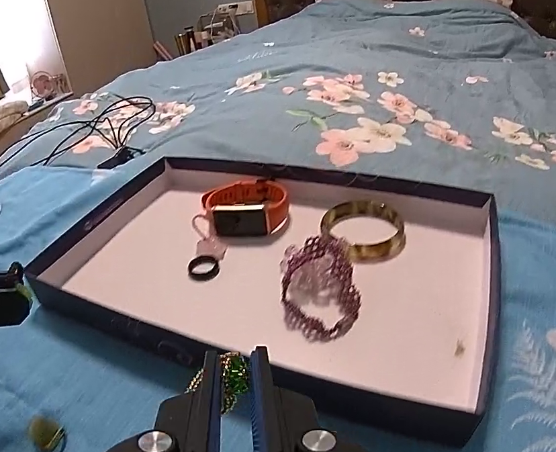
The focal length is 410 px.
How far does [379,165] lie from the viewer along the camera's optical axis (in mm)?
519

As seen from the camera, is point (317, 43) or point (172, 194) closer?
point (172, 194)

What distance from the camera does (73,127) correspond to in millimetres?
942

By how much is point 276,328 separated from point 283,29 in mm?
1646

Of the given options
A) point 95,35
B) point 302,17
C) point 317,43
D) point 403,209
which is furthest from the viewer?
point 95,35

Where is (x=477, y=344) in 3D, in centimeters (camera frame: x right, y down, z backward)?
(11.3, 6.3, -20.5)

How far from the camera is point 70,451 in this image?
169 millimetres

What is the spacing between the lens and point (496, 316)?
0.183 metres

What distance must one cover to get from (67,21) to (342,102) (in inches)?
88.29

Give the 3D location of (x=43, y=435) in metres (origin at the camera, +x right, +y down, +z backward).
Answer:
(-0.120, 0.108, -0.169)

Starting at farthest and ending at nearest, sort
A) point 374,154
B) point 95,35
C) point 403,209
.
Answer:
point 95,35 > point 374,154 > point 403,209

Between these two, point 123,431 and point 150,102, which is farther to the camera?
point 150,102

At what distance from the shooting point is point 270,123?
0.618m

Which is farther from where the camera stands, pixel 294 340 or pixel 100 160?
pixel 100 160

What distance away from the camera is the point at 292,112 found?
640 millimetres

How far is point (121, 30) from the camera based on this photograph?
2.493 metres

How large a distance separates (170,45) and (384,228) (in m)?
2.924

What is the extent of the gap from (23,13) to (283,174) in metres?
2.662

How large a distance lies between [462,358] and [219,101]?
812 millimetres

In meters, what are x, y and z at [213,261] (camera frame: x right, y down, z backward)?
(-0.045, 0.025, -0.287)

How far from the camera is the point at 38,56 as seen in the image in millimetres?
2187

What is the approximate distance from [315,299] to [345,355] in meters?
0.046

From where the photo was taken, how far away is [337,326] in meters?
0.224
